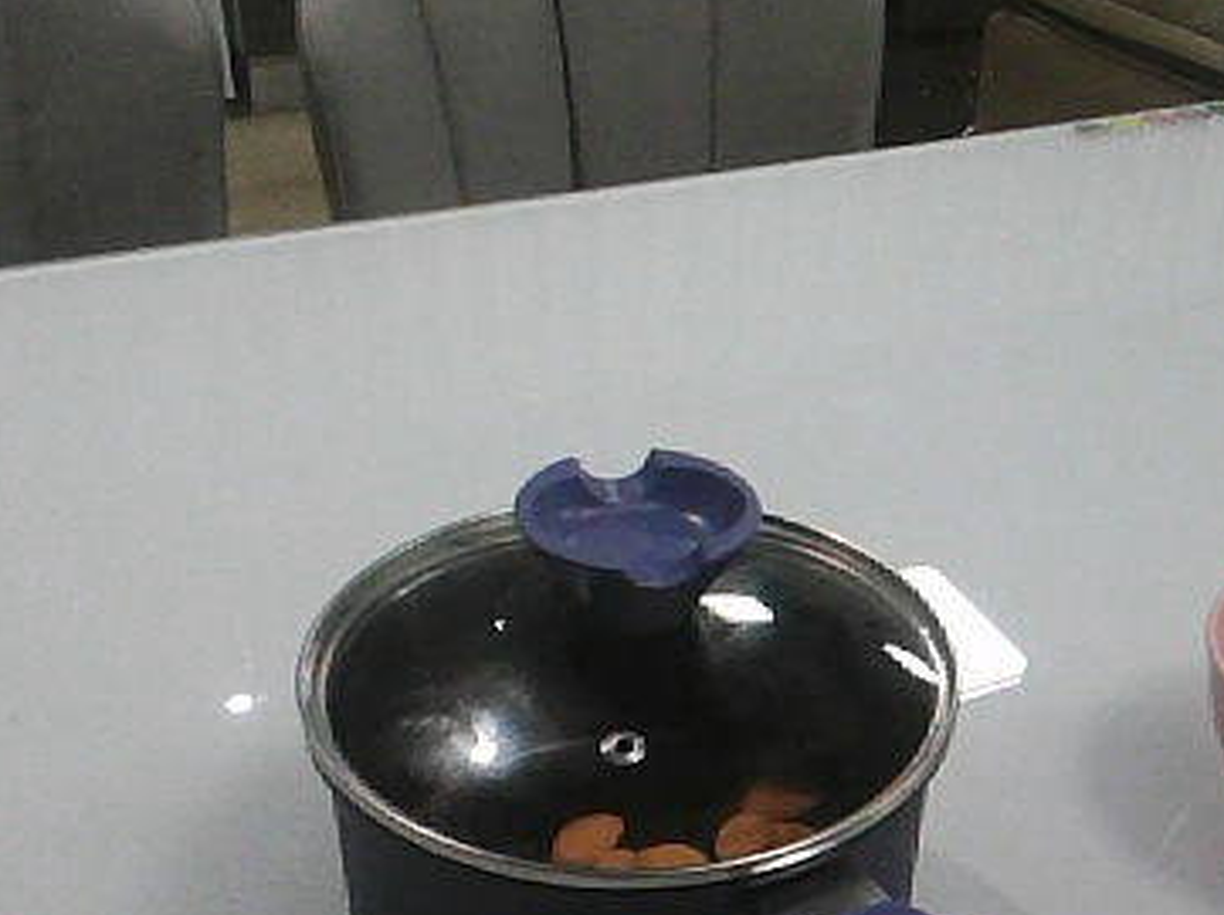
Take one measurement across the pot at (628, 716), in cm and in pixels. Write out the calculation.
True span ≈ 15.8 cm
Opposite edges: (343, 847), (953, 702)
Apparent span = √((953 - 343)² + (847 - 702)²) = 627 px
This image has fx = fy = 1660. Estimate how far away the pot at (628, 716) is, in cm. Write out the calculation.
Distance from the camera = focal length × true span / apparent span = 1660 × 15.8 / 627 = 41.8 cm
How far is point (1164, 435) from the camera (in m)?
0.75
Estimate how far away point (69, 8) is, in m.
1.15
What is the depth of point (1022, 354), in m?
0.82
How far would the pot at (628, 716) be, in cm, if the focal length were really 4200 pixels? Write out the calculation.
Distance from the camera = focal length × true span / apparent span = 4200 × 15.8 / 627 = 105.8 cm
